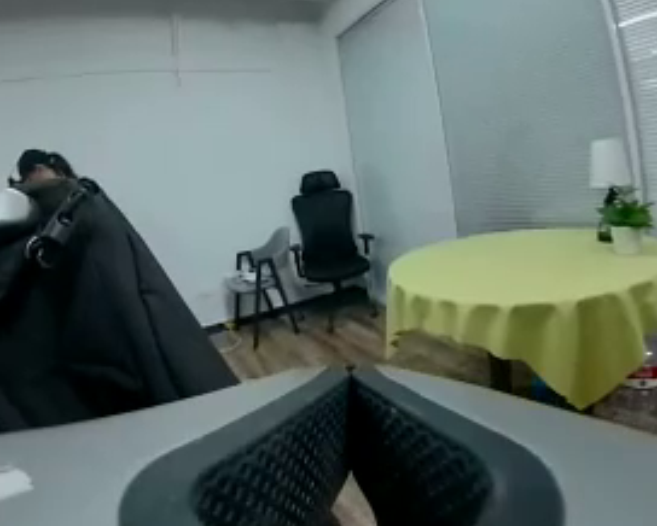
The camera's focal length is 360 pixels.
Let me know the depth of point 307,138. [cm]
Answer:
Measured from the camera, point 307,138 is 321 cm away.
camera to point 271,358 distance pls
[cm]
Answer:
Point 271,358 has a depth from the camera of 258 cm.
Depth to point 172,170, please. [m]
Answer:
Relative to the camera, point 172,170 sits at a depth of 2.84 m.
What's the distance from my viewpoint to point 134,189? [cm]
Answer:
Point 134,189 has a depth from the camera of 274 cm.
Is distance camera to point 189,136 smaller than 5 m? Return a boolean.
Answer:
True
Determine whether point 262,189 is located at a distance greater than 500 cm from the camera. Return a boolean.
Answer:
False
